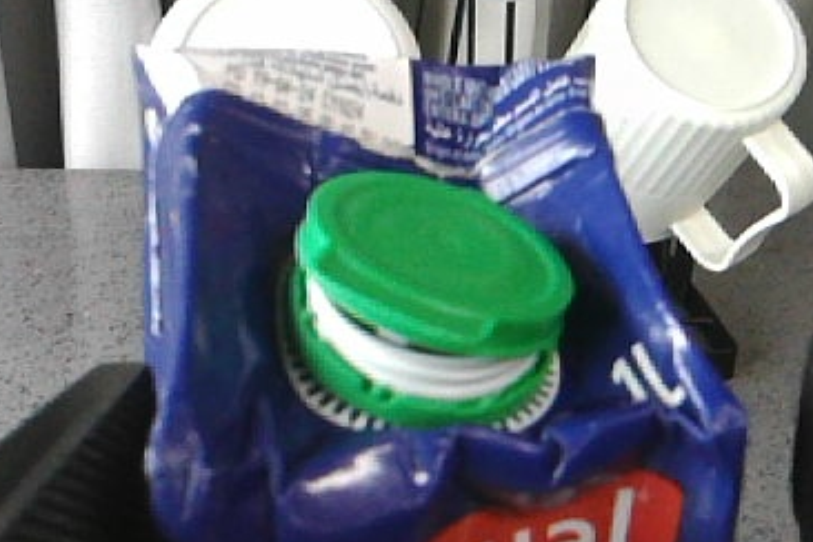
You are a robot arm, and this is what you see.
Q1. Left of the end effector or right of it, where's the cup located at (689, 34)?
A1. right

Q2. How much does the wrist need to advance for the fingertips to be even with the cup located at (689, 34)? No need to be exact.
A2. 27 cm

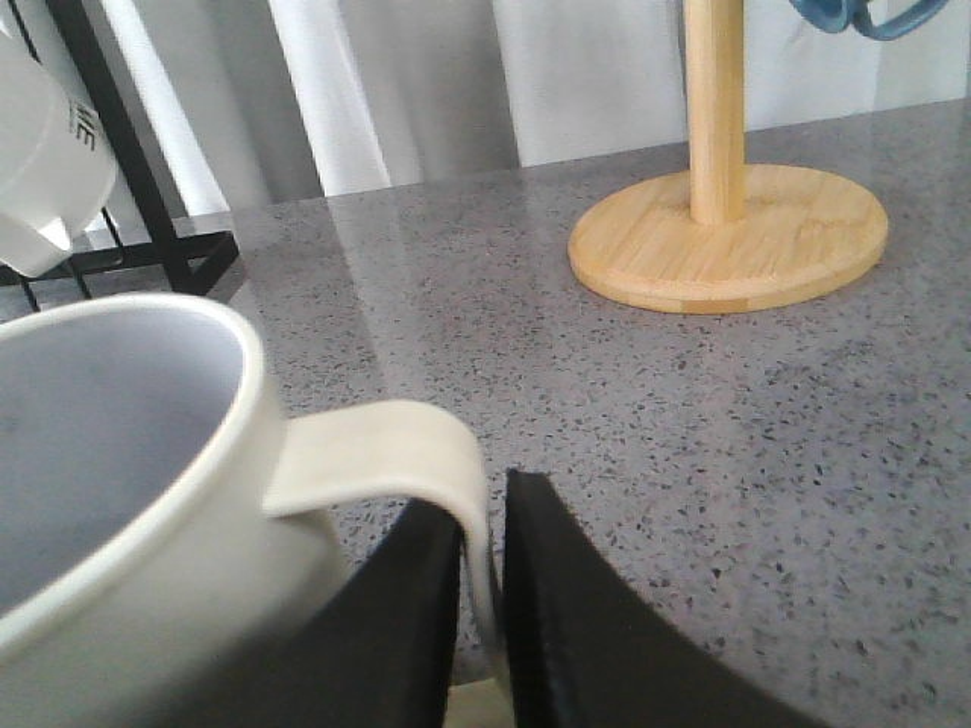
Q3. Left of the end effector or right of it, where's the cup located at (167, 537)?
A3. left

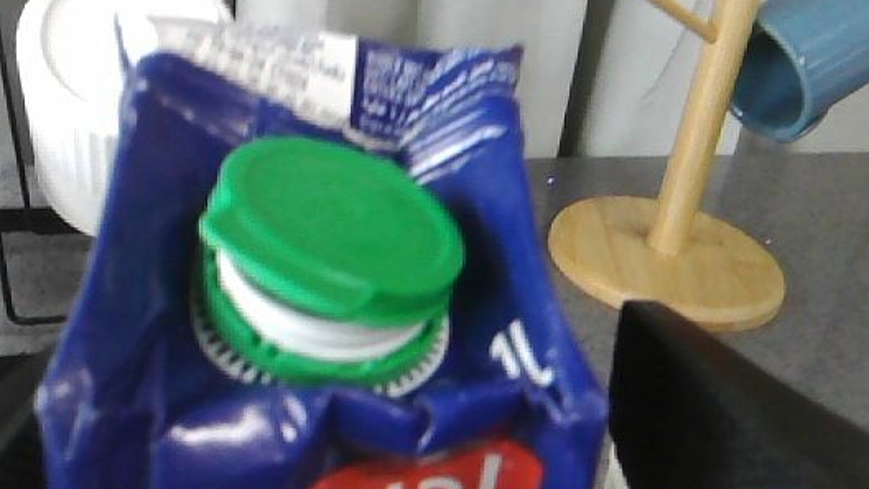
Q4. Left of the end effector or right of it, where's the cup located at (823, 38)?
A4. right

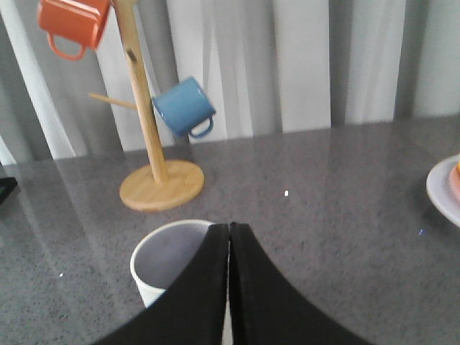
Q5. Left of the end effector or right of it, where's the cup located at (184, 107)?
A5. left

